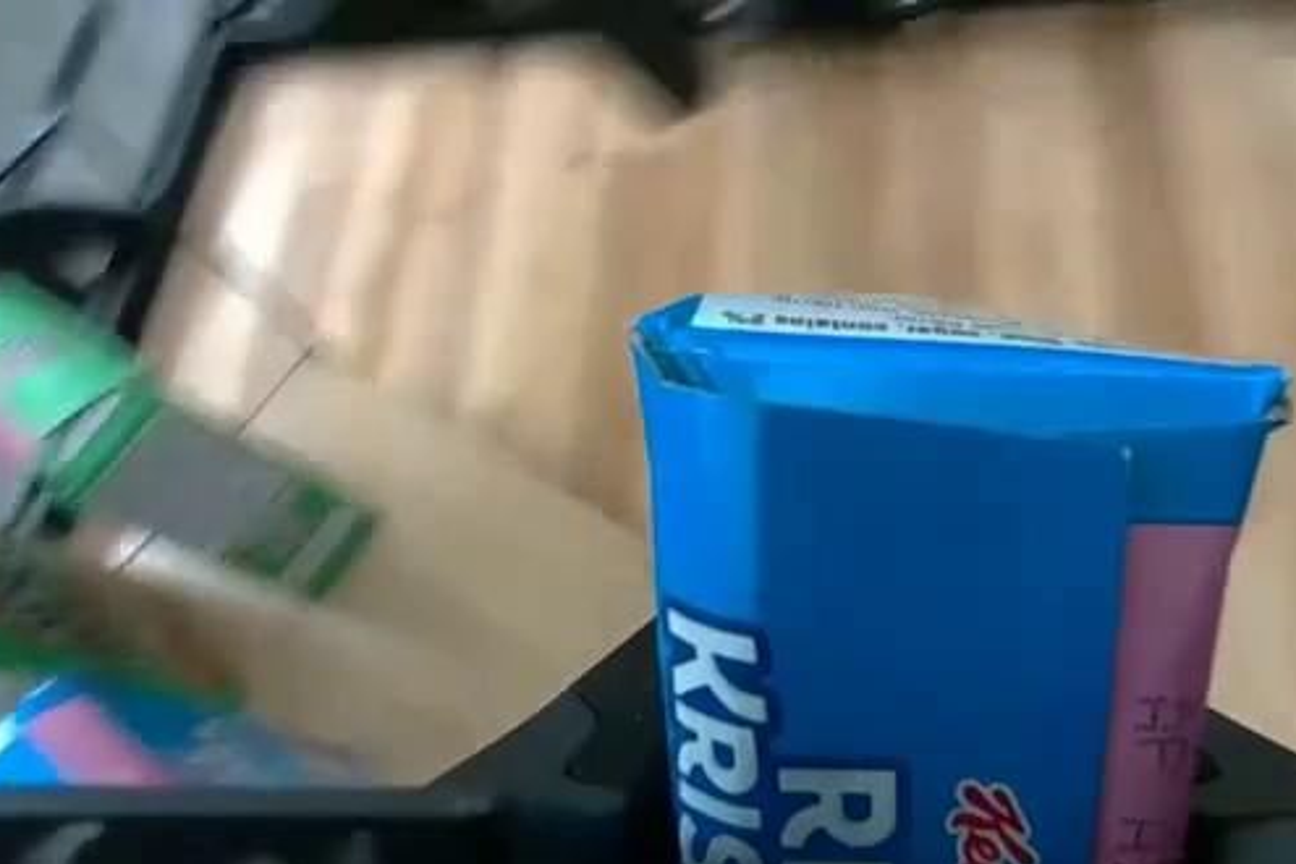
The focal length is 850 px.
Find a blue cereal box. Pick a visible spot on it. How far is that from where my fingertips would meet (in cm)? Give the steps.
Where the fingertips would meet: pixel (854, 627), depth ≈ 11.0 cm
Blue cereal box: pixel (954, 483), depth ≈ 5.3 cm
Ahead = object depth - fingertip depth = 5.3 - 11.0 = -5.7 cm
Right of the fingertips ≈ 0.1 cm
Down from the fingertips ≈ -1.9 cm
Distance = √(ahead² + right² + down²) = √((-5.7)² + 0.1² + (-1.9)²) = 6.0 cm
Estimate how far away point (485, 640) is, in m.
0.318
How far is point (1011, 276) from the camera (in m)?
0.400
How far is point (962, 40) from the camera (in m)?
0.455
